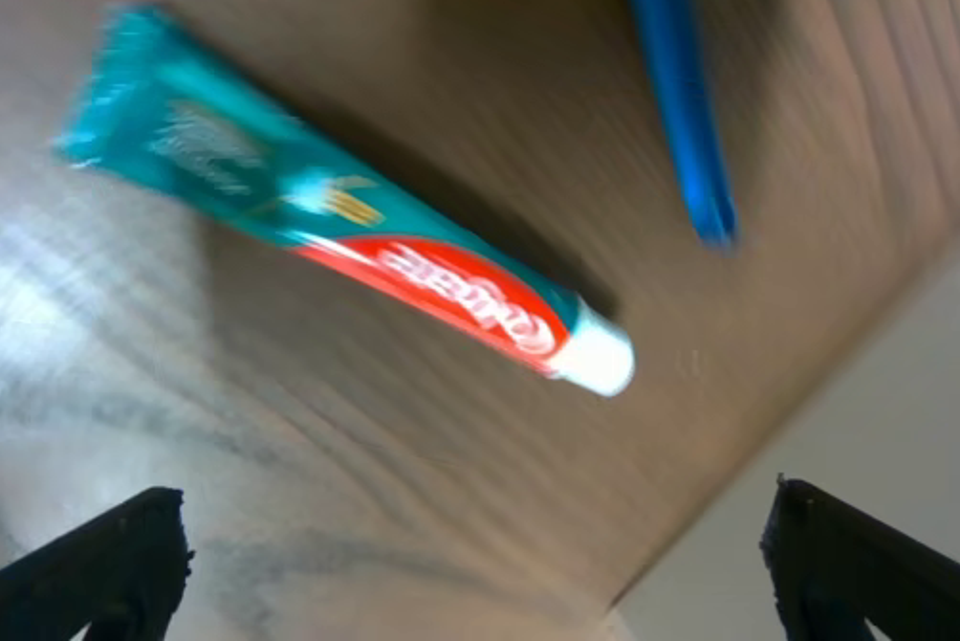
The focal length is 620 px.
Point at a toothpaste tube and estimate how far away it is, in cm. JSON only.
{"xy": [176, 127], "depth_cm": 12.8}
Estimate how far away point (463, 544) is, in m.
0.198
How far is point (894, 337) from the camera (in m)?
0.224
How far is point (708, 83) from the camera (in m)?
0.175
